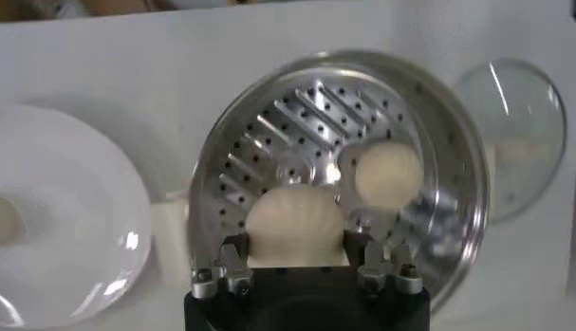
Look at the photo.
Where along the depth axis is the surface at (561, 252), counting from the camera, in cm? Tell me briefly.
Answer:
64 cm from the camera.
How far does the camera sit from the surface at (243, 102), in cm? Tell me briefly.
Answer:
That's 31 cm.
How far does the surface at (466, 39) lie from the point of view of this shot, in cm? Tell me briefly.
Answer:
Maybe 52 cm.
